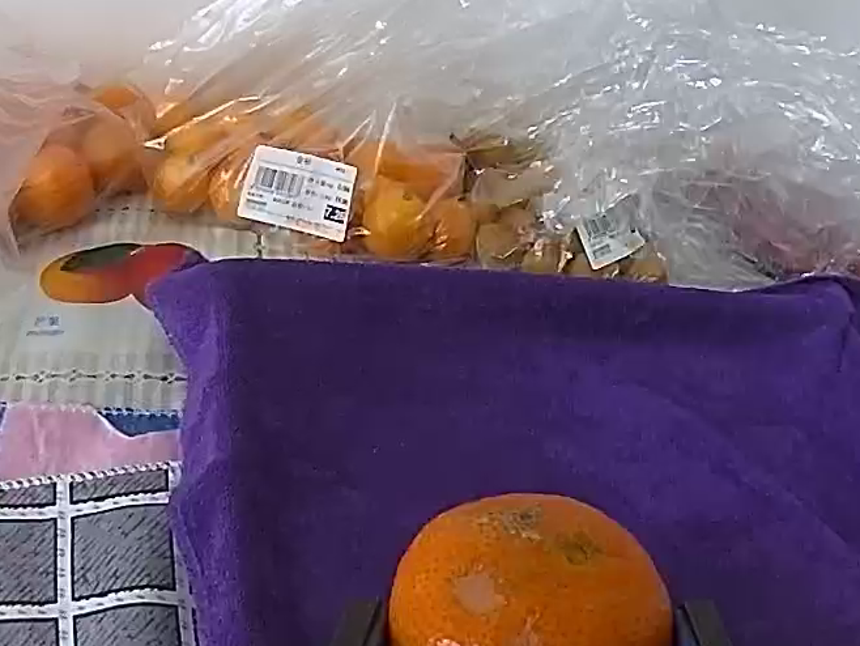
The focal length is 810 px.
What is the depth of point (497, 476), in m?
0.318
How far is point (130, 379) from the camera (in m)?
0.293
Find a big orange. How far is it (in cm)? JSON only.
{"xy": [532, 632], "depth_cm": 10.2}
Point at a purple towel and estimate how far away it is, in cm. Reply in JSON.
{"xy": [743, 432], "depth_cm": 38.2}
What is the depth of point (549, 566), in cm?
10.8
